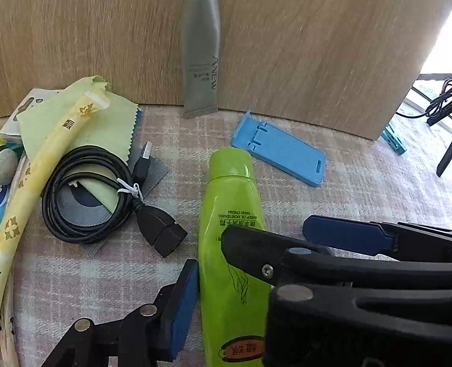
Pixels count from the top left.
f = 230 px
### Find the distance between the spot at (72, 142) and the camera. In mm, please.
118 millimeters.

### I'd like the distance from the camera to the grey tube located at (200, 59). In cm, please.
14.1 centimeters.

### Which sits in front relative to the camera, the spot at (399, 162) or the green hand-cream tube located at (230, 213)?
The green hand-cream tube located at (230, 213).

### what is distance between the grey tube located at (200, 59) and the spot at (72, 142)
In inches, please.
3.9 inches.

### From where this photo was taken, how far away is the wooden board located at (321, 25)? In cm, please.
12.7 centimeters.

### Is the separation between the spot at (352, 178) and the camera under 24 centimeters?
Yep.

